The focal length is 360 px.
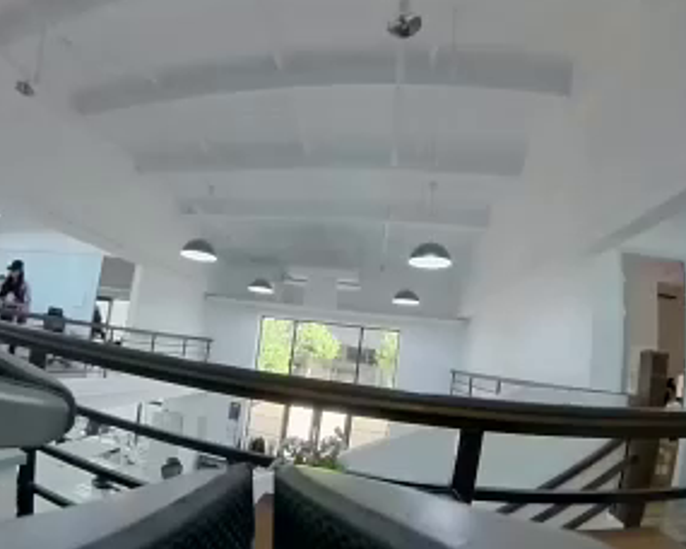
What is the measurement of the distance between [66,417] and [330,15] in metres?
3.96

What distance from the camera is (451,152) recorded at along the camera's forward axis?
504.3cm

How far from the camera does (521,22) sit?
3.02 metres

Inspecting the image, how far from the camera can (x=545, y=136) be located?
4.44 metres

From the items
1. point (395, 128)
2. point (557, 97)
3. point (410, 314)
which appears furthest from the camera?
point (410, 314)

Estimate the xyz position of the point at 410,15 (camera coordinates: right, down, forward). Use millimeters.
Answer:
(512, -1689, 2137)

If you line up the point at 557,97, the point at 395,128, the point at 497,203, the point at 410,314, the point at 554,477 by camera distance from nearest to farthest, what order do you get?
the point at 554,477, the point at 557,97, the point at 395,128, the point at 497,203, the point at 410,314

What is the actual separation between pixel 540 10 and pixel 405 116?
1.99m

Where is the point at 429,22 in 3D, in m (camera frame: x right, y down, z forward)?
(0.934, -2.411, 3.164)

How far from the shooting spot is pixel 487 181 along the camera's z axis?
541.7 centimetres

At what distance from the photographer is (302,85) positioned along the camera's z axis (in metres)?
3.97

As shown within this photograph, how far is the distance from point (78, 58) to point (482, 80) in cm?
466.8

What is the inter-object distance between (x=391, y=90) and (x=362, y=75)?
0.39 meters

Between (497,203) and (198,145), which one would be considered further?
(497,203)

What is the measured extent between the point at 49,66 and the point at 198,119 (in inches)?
81.33

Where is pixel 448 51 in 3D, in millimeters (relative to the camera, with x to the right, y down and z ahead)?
(1192, -2308, 3513)

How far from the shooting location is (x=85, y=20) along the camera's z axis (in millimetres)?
2664

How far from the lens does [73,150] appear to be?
449.8cm

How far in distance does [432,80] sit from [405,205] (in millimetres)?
2478

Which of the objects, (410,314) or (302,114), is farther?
(410,314)

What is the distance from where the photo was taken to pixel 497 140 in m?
4.73

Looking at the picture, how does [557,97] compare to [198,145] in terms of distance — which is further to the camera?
[198,145]

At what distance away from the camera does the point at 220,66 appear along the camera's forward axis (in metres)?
3.72
